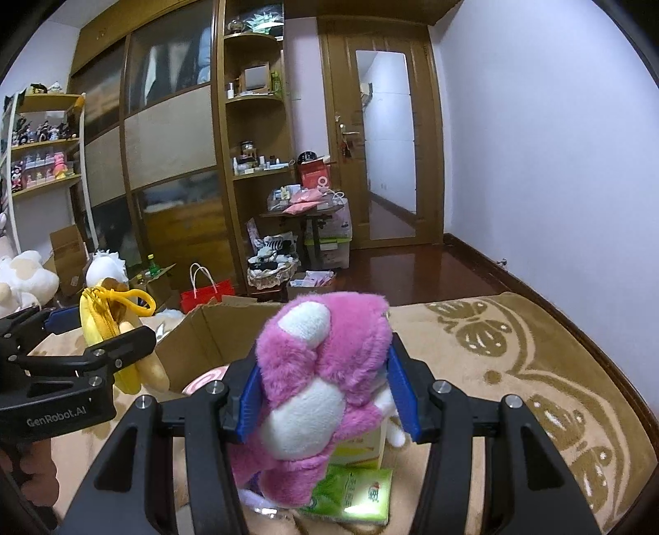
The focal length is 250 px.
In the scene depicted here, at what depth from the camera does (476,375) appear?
10.56 inches

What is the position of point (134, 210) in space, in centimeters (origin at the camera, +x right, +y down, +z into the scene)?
(-120.0, -39.0, 120.1)

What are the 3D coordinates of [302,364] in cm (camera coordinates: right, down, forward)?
(-0.9, 3.3, 8.9)

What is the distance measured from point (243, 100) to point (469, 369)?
1.414 metres

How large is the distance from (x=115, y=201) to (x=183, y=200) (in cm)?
56.2

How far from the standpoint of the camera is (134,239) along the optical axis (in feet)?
4.504

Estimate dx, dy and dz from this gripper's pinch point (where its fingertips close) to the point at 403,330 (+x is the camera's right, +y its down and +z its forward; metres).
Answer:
(0.118, 0.053, 0.255)

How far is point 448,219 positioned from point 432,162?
499mm

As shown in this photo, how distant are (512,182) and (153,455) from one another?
5.251 feet

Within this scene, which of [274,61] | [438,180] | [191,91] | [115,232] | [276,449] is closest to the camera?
[276,449]

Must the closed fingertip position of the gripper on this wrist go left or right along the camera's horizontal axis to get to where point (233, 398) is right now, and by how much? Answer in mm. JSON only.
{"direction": "left", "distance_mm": 31}

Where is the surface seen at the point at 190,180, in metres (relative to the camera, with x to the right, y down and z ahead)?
(-0.811, -0.547, 1.272)

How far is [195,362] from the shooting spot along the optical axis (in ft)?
0.940

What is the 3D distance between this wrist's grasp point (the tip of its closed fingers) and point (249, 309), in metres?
0.192

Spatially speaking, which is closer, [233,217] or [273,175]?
[233,217]

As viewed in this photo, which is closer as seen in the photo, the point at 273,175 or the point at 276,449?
the point at 276,449

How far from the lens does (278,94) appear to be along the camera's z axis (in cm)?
117.0

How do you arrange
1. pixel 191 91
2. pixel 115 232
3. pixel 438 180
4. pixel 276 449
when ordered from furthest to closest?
pixel 438 180 > pixel 115 232 > pixel 191 91 > pixel 276 449

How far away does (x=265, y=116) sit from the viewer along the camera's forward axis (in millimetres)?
1266

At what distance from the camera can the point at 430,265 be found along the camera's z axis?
172.2cm

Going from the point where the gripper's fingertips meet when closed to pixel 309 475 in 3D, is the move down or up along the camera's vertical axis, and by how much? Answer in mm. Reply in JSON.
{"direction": "down", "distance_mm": 55}

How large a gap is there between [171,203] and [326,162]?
1.056 m

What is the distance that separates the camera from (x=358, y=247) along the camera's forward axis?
2.036 metres

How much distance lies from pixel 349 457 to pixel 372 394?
11.7 cm

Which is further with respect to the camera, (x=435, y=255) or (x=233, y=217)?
(x=435, y=255)

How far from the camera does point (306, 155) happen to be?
5.216 ft

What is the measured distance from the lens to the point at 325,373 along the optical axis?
0.093m
